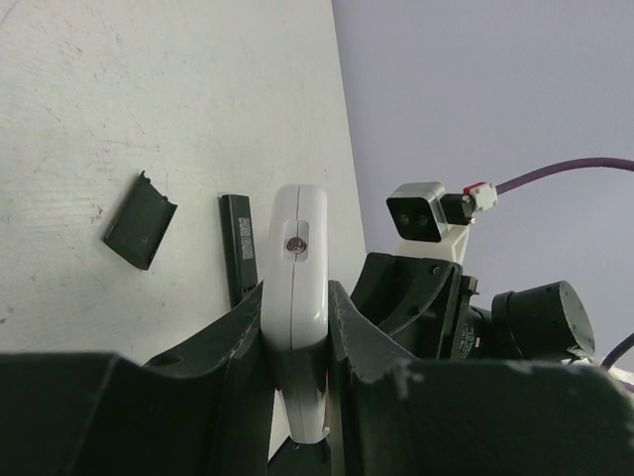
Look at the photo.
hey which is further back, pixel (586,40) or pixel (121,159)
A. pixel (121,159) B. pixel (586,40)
B. pixel (586,40)
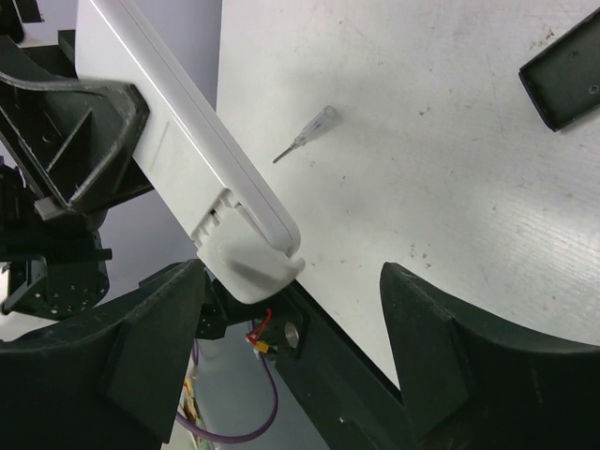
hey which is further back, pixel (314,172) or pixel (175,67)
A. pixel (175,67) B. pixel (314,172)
B. pixel (314,172)
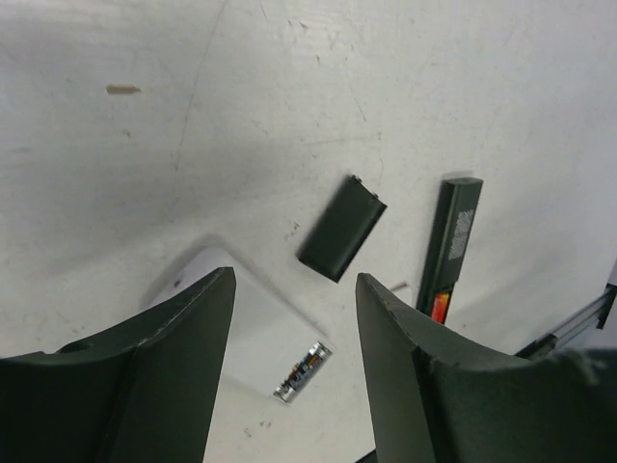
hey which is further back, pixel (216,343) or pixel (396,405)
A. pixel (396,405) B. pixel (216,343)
B. pixel (216,343)
